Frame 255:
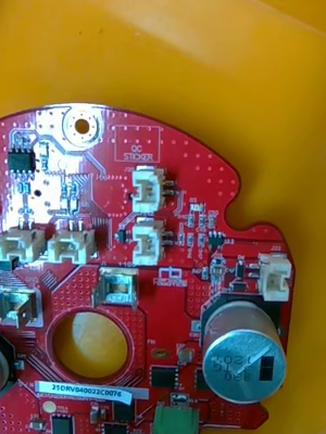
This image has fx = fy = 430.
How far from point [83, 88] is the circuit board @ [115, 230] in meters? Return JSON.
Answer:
{"estimate_m": 0.035}
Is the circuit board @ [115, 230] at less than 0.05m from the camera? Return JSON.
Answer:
{"estimate": false}
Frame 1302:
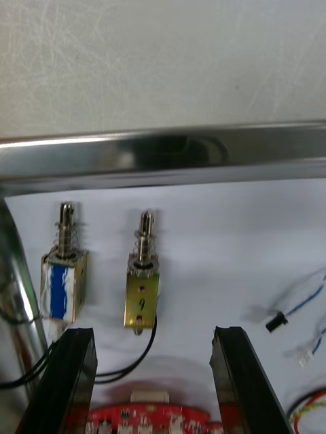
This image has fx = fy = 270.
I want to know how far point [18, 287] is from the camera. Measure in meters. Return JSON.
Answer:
{"estimate_m": 0.120}
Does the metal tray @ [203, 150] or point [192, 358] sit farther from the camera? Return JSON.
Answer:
{"estimate": "point [192, 358]"}
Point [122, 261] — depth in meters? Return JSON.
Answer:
{"estimate_m": 0.120}
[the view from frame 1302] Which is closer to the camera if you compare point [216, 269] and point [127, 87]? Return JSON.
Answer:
{"estimate": "point [127, 87]"}
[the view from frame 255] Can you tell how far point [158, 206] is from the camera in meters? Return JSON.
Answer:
{"estimate_m": 0.084}
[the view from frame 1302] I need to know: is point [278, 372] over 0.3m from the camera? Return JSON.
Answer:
{"estimate": false}
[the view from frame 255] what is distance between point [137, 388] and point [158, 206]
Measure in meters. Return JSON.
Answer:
{"estimate_m": 0.046}
